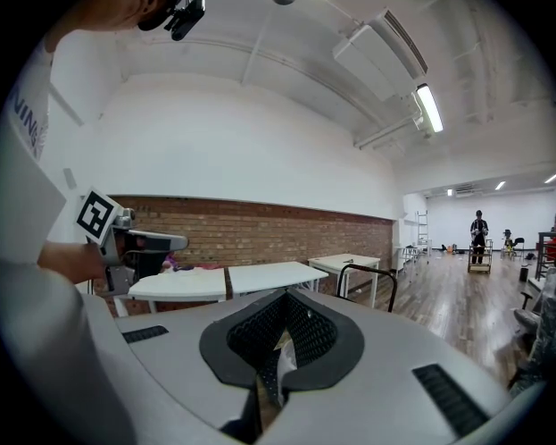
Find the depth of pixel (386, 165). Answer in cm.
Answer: approx. 277.5 centimetres
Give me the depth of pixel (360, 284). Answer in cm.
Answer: approx. 224.1 centimetres
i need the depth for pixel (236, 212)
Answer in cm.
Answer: approx. 142.6 centimetres
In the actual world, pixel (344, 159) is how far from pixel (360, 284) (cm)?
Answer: approx. 236.1 centimetres
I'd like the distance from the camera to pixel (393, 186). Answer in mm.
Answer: approx. 2832 millimetres
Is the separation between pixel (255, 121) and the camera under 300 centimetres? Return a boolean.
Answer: true
